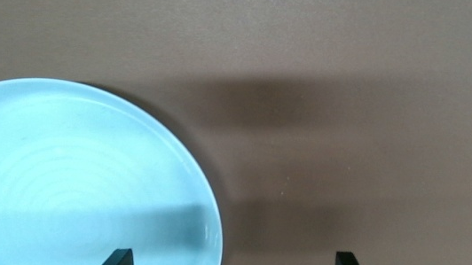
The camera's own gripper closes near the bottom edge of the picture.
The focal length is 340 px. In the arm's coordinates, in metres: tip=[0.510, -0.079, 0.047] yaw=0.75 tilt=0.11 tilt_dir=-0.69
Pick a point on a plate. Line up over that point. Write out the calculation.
Plate: at (82, 177)
Where the gripper would land: (241, 211)
Gap right in the picture ≈ -0.096 m
Gap up in the picture ≈ 0.025 m
Picture right, in the arm's axes = (cos(yaw), sin(yaw)) = (cos(0.75), sin(0.75)) = (0.732, 0.682)
Picture up, in the arm's axes = (-sin(yaw), cos(yaw)) = (-0.682, 0.732)
Move = gap right × picture right + gap up × picture up = -0.096 × (0.732, 0.682) + 0.025 × (-0.682, 0.732) = (-0.087, -0.047) m
New position = tip + move = (0.510, -0.079) + (-0.087, -0.047) = (0.423, -0.126) m
Length of the move = √((-0.087)² + (-0.047)²) = 0.099 m
Lined up before the move (within 0.02 m)? 0.099 ≥ 0.02, so no
